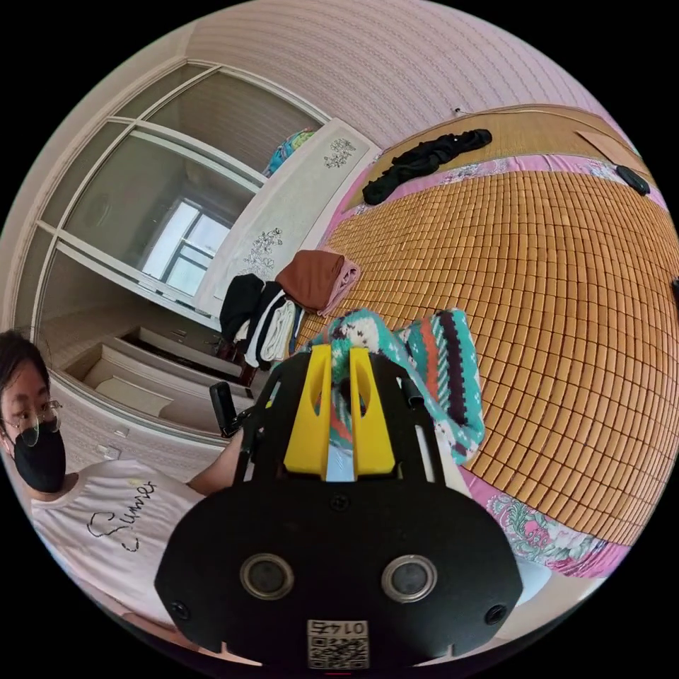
lens-to-spot at pixel <232, 241> distance:
95.0 cm
the spot at pixel <235, 230> distance from viewpoint:
94.2 cm
the spot at pixel <425, 257> depth from viewpoint:
49.5 cm
the spot at pixel <211, 369> observed depth:
326.8 cm
sensor-to-spot at pixel <294, 194> distance:
103.6 cm
camera proximity the spot at pixel <456, 282> vs the spot at pixel <363, 209>:
The spot at pixel <456, 282>
the spot at pixel <235, 230> distance from the spot at pixel <363, 209>:
73.4 cm
